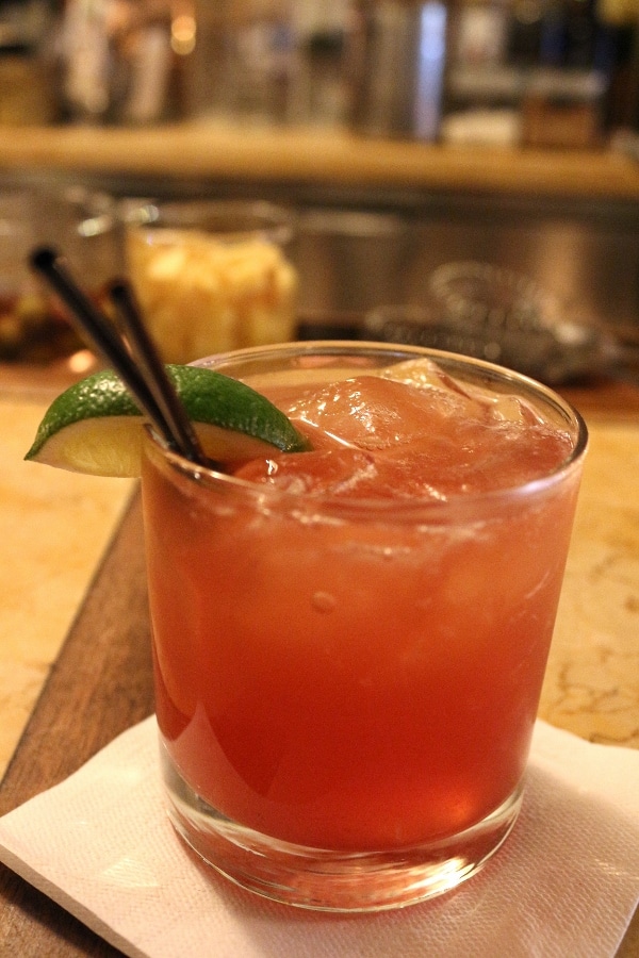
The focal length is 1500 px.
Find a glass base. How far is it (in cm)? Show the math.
Location: (332, 868)
Edges: (176, 829), (479, 868)
Apparent size = √((479 - 176)² + (868 - 829)²) = 305 px
Real size ≈ 6.2 cm
Depth = focal length × real size / apparent size = 1500 × 6.2 / 305 = 30.5 cm
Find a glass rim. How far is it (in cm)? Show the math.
Location: (371, 502)
Edges: (147, 432), (585, 442)
Apparent size = √((585 - 147)² + (442 - 432)²) = 438 px
Real size ≈ 8.3 cm
Depth = focal length × real size / apparent size = 1500 × 8.3 / 438 = 28.4 cm
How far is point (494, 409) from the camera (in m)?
0.340
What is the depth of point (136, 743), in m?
0.347
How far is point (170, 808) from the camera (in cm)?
32.7
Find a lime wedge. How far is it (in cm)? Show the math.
Location: (118, 420)
Edges: (37, 429), (287, 418)
Apparent size = √((287 - 37)² + (429 - 418)²) = 250 px
Real size ≈ 5.1 cm
Depth = focal length × real size / apparent size = 1500 × 5.1 / 250 = 30.6 cm
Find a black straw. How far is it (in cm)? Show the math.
Location: (120, 356)
Edges: (37, 249), (203, 464)
Apparent size = √((203 - 37)² + (464 - 249)²) = 272 px
Real size ≈ 4.7 cm
Depth = focal length × real size / apparent size = 1500 × 4.7 / 272 = 25.9 cm
